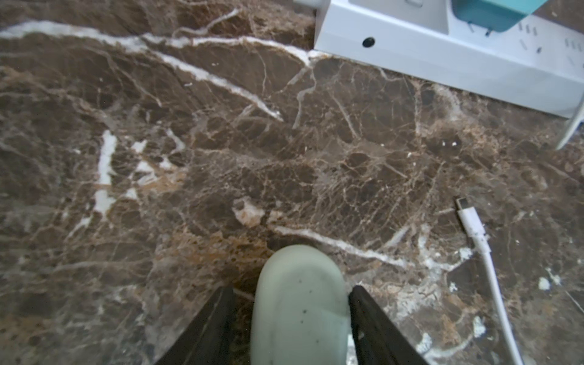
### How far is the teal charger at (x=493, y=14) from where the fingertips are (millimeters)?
188 millimeters

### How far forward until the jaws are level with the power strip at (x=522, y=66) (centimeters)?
8.8 centimeters

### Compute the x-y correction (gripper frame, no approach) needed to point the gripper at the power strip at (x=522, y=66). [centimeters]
15.1 centimeters right, then 9.1 centimeters up

